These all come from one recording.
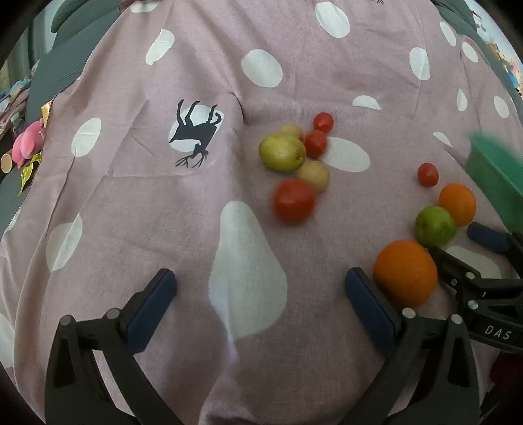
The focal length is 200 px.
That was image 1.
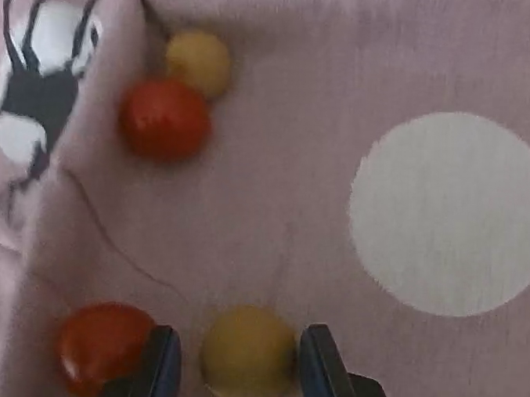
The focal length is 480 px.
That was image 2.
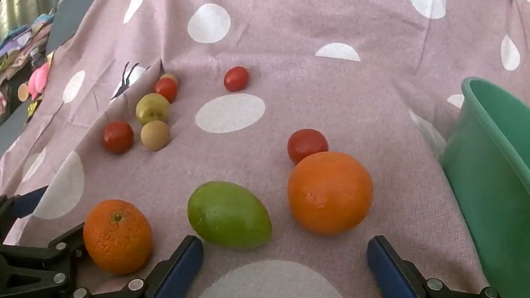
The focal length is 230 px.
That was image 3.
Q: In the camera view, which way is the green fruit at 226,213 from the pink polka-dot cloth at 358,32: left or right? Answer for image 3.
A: left
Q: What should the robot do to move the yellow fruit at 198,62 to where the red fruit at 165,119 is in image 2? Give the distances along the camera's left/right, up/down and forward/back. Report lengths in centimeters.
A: left 1.0, down 2.3 and back 0.9
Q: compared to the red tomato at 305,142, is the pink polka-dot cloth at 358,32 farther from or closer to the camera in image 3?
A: farther
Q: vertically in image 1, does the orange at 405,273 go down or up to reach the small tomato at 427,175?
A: up
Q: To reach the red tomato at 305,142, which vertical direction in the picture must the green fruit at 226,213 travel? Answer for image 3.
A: up
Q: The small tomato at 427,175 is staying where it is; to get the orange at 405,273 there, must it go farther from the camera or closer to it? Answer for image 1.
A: farther
